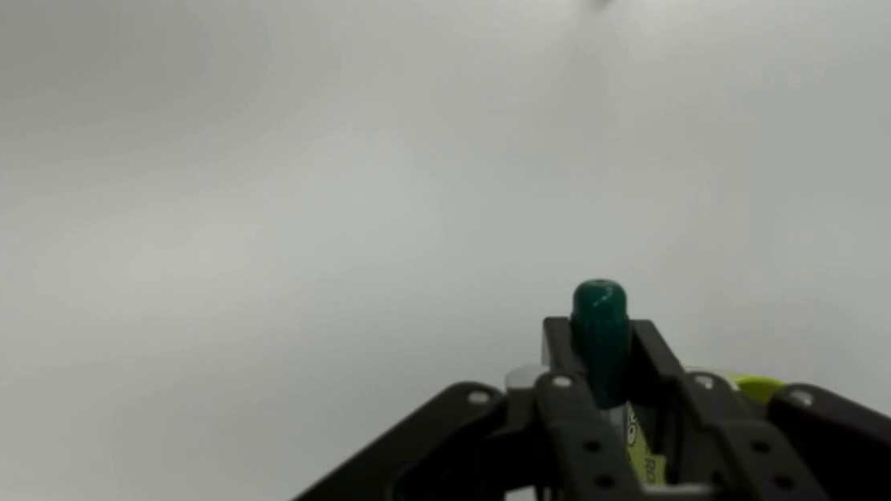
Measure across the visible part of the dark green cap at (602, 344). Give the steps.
Physical span ~ 3.5 cm
Opposite edges: (595, 279), (609, 407)
Apparent span = sqrt((609 - 595)**2 + (407 - 279)**2) = 129 px
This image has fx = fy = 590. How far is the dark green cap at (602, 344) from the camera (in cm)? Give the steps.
Distance from the camera = focal length * physical span / apparent span = 590 * 3.5 / 129 = 16.0 cm
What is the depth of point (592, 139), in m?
0.357
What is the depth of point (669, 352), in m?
0.147
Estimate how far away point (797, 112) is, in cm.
38.5
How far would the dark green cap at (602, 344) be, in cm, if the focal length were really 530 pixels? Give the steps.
Distance from the camera = focal length * physical span / apparent span = 530 * 3.5 / 129 = 14.4 cm
